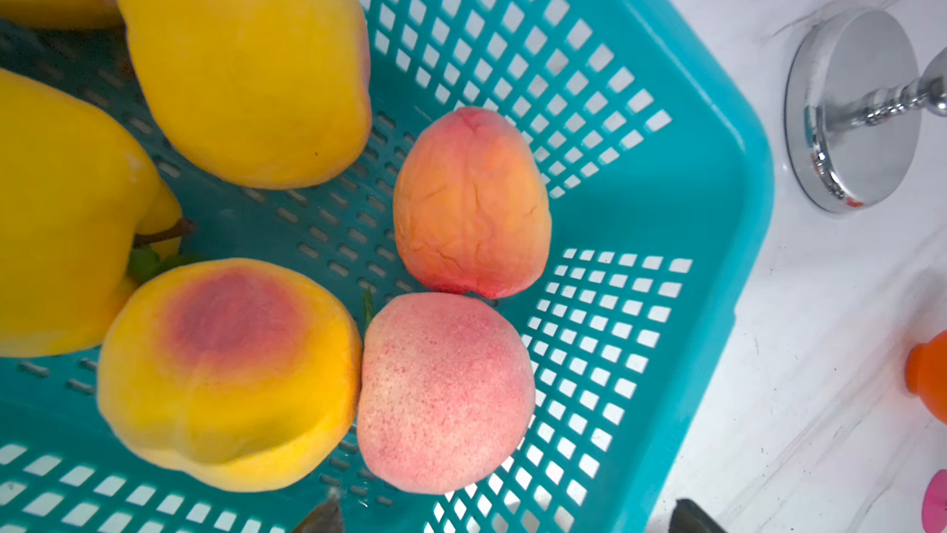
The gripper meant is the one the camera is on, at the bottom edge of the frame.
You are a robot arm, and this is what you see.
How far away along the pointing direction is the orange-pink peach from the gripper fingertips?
7.1 cm.
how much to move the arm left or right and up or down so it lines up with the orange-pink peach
Left 1.0 cm and up 6.1 cm.
